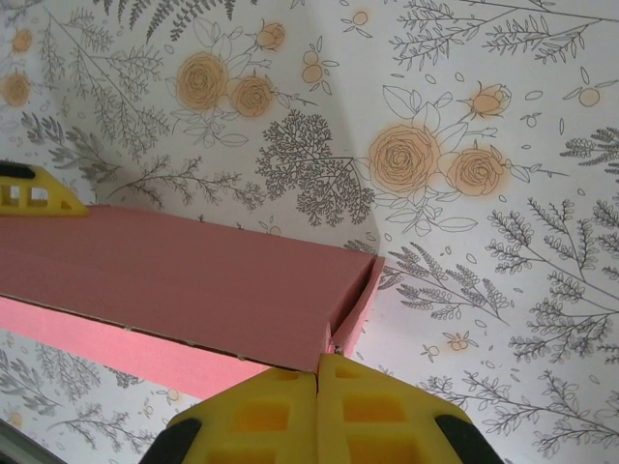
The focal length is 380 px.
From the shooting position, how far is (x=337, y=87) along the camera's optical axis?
9.11 inches

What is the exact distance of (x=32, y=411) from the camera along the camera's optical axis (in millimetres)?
316

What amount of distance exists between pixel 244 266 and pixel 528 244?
6.03 inches

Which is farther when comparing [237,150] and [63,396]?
[63,396]

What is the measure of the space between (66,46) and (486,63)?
306mm

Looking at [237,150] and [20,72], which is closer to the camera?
[237,150]

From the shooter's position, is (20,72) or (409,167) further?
(20,72)

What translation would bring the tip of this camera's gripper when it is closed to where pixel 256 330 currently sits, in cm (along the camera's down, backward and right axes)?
(-1.1, -0.1, -1.5)

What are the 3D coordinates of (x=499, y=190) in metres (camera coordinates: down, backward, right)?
(-0.022, -0.207, 0.103)

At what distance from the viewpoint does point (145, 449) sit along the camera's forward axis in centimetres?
28.3

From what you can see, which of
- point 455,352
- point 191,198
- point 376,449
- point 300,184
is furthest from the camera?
point 191,198

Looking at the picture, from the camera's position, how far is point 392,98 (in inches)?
8.74

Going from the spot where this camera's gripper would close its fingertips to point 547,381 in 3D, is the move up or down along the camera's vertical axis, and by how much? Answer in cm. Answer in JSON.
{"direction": "down", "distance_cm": 4.6}

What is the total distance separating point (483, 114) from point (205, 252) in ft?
0.543

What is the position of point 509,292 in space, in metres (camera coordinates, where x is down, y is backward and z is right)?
(0.034, -0.207, 0.109)

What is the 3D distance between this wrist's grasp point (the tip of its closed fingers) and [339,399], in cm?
2.4

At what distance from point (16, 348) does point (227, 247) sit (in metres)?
0.266

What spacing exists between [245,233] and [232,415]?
0.175m

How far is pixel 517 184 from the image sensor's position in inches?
8.03

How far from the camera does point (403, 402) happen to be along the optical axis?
68mm

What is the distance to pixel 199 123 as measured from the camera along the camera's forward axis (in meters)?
0.260

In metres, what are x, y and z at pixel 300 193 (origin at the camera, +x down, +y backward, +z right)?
(-0.024, -0.240, -0.008)

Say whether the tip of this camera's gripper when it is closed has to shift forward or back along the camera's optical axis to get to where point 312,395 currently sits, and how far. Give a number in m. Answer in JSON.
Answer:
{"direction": "back", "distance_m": 0.023}

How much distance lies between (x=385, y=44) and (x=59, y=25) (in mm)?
258

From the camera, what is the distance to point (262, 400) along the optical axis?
7.1 cm

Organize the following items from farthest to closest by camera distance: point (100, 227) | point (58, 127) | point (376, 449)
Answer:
point (58, 127)
point (100, 227)
point (376, 449)

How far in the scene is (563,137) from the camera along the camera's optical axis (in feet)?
0.646
